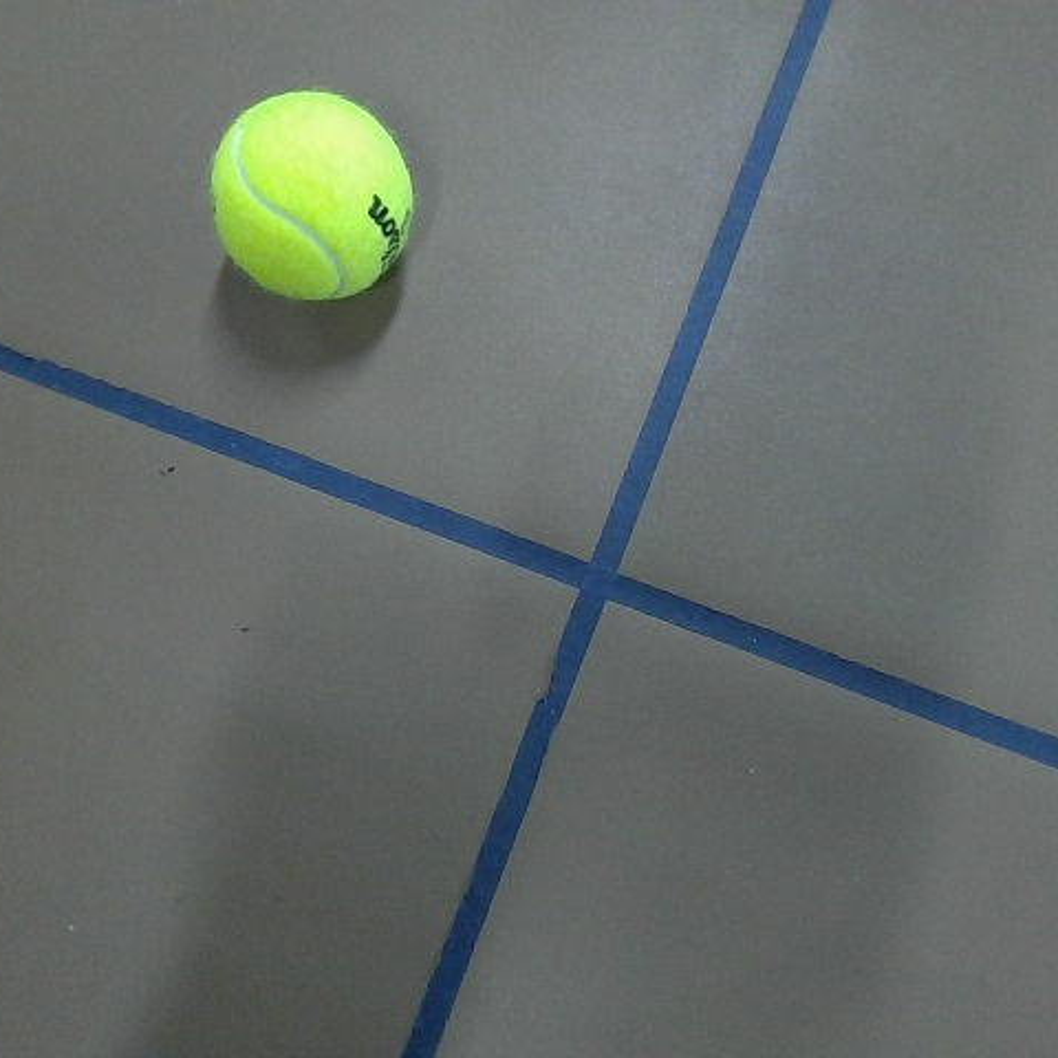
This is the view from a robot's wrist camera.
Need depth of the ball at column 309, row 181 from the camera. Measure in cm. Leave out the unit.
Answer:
31.9
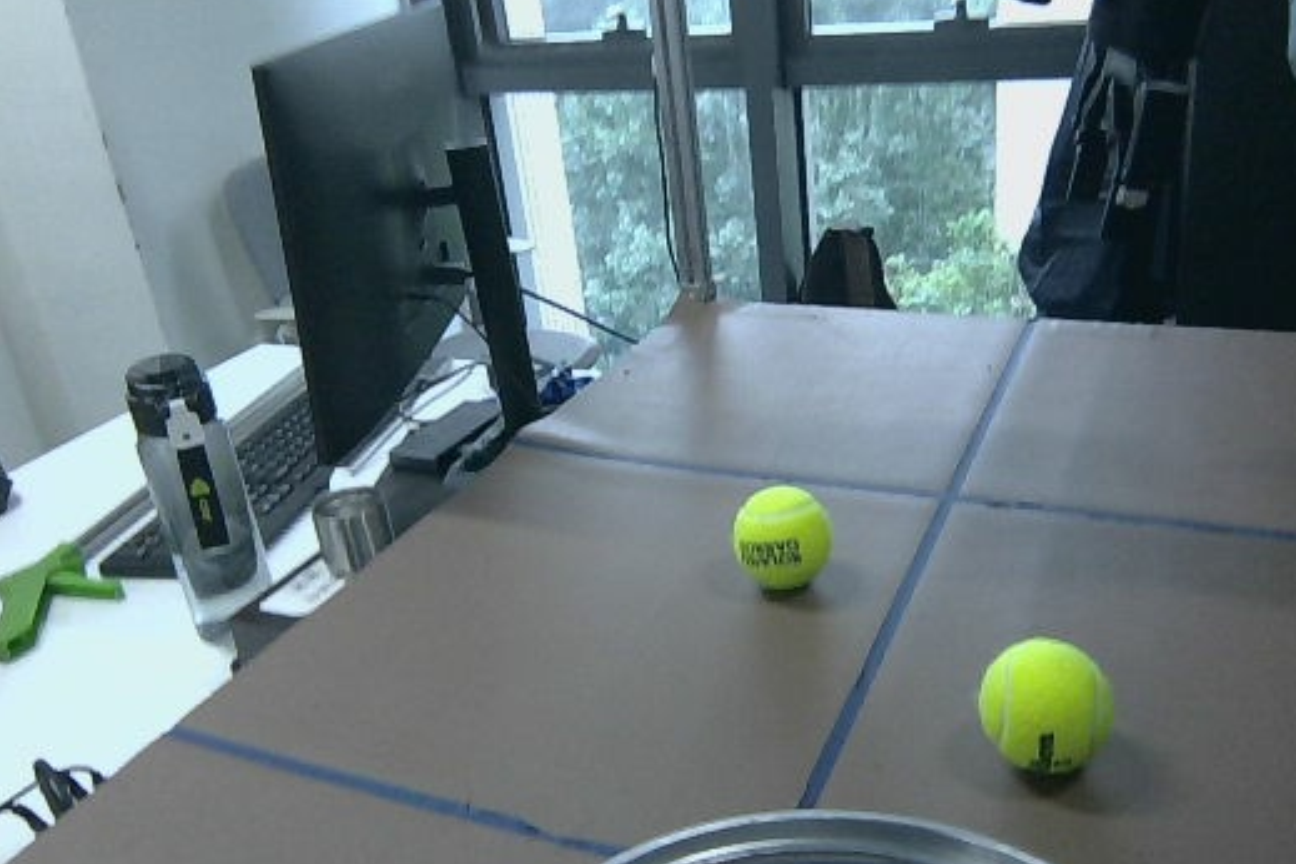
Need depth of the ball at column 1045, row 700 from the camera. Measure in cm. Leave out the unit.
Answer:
59.0
